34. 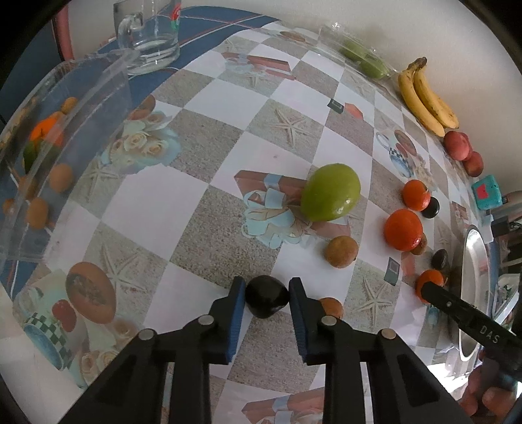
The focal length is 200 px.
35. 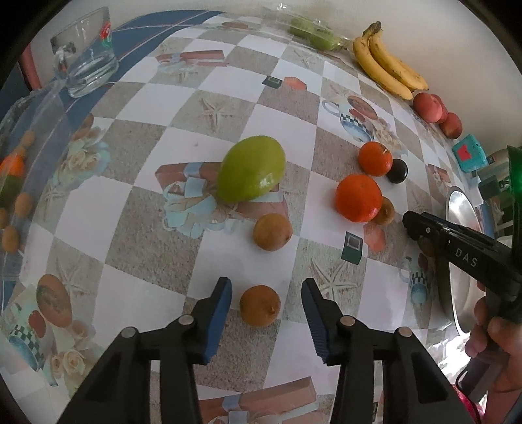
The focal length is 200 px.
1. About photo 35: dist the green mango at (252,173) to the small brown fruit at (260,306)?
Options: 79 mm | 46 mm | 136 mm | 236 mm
79 mm
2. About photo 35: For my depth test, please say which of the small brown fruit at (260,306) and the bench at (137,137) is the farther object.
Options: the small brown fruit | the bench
the bench
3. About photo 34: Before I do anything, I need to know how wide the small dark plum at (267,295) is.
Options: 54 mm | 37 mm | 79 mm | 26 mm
26 mm
